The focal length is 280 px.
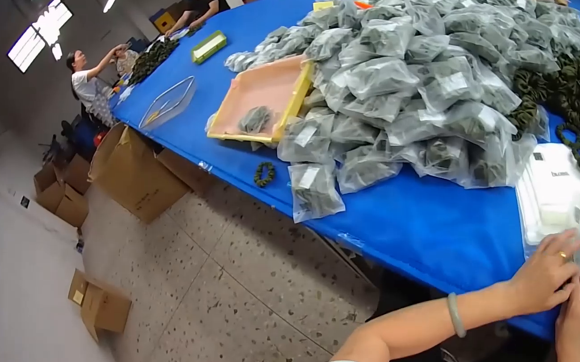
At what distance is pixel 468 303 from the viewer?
28.7cm

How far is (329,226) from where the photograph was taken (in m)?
0.531

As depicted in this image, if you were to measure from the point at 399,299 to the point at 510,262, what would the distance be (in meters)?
0.313

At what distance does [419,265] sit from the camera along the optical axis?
1.334 feet

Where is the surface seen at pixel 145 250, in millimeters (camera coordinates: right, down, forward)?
(-1290, 579, 2114)

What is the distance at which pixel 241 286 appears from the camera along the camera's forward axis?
1444mm

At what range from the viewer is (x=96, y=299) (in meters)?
1.563

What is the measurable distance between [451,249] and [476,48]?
41.2cm

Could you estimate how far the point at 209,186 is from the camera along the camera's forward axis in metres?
2.046

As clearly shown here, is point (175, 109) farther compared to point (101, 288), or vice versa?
point (101, 288)

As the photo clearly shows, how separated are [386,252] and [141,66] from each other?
3.005 meters

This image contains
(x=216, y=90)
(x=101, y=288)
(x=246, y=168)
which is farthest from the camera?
(x=101, y=288)

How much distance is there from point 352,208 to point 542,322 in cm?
42.0

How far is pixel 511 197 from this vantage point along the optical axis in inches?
14.85

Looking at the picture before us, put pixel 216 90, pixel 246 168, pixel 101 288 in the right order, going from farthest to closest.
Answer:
pixel 101 288 > pixel 216 90 > pixel 246 168

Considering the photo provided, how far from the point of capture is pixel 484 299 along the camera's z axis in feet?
0.903

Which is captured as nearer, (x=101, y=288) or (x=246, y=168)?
(x=246, y=168)

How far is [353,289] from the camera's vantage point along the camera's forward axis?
1.137 meters

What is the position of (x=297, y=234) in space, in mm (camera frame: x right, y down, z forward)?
(39, 285, 1440)

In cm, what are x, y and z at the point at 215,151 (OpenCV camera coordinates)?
(-25.1, -10.1, 89.4)

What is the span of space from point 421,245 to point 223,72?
1322mm

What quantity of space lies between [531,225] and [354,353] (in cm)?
36.5
